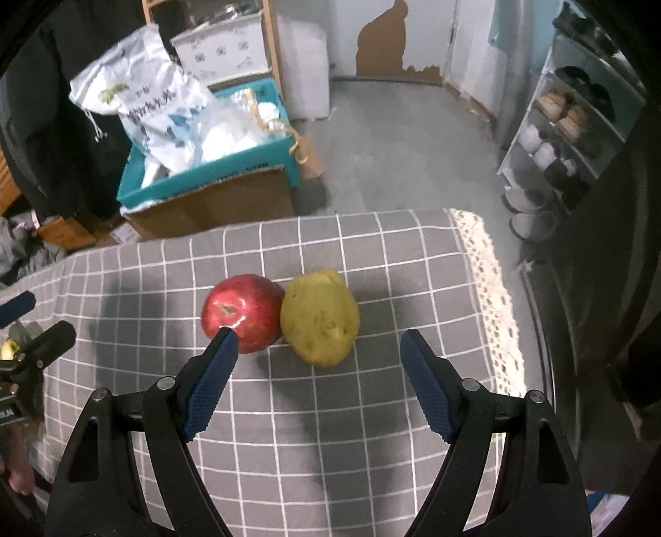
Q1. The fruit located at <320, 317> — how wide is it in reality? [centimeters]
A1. Roughly 6.0 cm.

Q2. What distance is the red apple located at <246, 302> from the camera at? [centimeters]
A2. Roughly 18.8 cm.

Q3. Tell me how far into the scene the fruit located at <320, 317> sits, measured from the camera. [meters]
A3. Roughly 0.177 m.

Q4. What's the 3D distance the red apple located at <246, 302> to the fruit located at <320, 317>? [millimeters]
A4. Roughly 58 mm.

